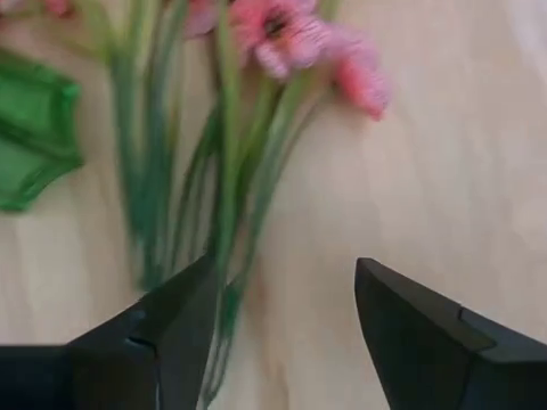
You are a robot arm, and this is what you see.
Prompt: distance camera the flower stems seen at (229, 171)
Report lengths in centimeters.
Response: 13.7 centimeters

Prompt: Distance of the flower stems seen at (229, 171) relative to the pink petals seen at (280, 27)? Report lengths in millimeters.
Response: 54 millimeters

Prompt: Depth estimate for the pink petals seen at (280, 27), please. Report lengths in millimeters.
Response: 131 millimeters

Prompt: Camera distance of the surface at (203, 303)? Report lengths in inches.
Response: 3.3 inches

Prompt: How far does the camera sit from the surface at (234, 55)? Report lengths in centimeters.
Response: 13.6 centimeters

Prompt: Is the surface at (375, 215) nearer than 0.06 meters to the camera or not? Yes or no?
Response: no

